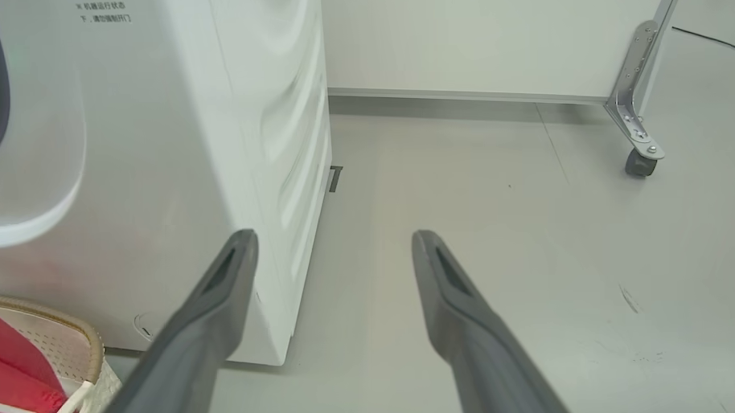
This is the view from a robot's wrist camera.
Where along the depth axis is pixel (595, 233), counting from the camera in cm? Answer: 69.3
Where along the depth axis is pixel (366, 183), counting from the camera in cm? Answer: 78.7
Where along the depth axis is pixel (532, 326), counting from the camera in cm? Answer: 55.7
